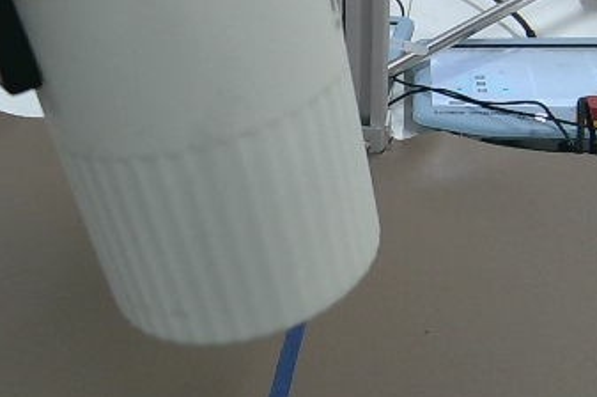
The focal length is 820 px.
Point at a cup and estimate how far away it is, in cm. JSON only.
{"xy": [195, 96], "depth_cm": 21.4}
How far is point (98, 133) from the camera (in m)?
0.225
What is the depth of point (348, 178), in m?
0.249
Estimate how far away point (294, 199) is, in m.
0.236
